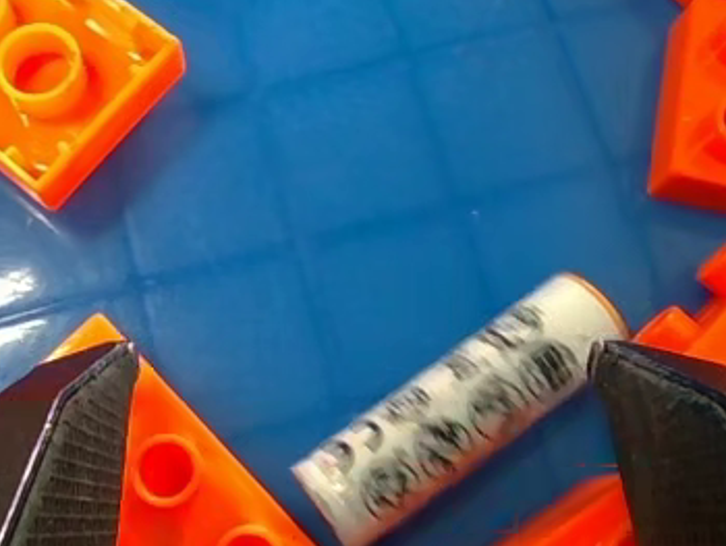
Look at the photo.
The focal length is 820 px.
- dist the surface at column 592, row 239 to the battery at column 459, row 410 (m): 0.041
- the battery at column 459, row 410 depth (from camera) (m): 0.115
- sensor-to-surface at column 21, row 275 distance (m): 0.123
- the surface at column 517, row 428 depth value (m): 0.119
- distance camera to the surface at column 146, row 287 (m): 0.126
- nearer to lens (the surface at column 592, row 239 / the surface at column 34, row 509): surface at column 34, row 509
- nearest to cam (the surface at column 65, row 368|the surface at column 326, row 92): surface at column 65, row 368
